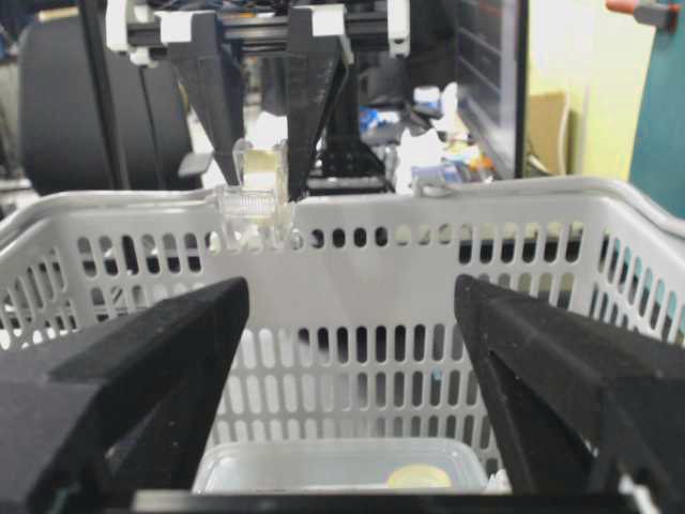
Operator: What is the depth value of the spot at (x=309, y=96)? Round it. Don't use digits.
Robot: twenty-nine centimetres
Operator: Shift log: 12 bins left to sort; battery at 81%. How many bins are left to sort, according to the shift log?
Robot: There are 12 bins left to sort.
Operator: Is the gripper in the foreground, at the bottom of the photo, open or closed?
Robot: The foreground gripper is open.
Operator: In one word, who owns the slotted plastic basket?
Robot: Unknown
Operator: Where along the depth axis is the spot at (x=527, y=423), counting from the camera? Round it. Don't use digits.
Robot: twelve centimetres
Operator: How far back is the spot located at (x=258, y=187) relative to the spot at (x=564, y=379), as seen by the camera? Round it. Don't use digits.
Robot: nineteen centimetres
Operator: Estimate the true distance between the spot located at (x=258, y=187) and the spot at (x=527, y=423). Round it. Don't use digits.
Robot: eighteen centimetres
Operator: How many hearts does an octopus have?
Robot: An octopus has three hearts.
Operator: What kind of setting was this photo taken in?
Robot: It is a cluttered indoor workspace with robot equipment.
